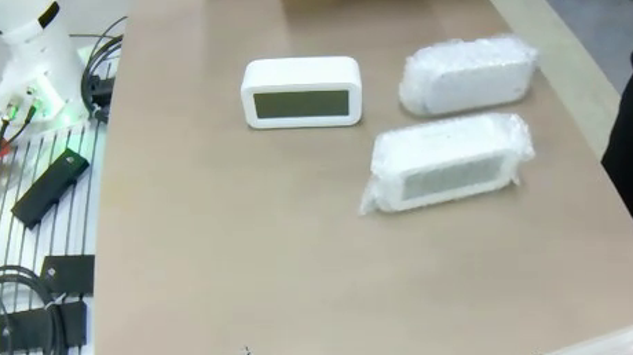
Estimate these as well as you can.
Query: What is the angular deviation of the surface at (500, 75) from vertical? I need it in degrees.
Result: 2 degrees
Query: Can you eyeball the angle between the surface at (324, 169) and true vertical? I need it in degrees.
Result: 90 degrees
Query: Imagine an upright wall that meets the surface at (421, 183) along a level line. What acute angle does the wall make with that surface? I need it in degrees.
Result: 1 degree
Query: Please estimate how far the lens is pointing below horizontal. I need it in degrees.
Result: 52 degrees
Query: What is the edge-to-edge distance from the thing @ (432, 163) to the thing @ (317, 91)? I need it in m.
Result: 0.085 metres
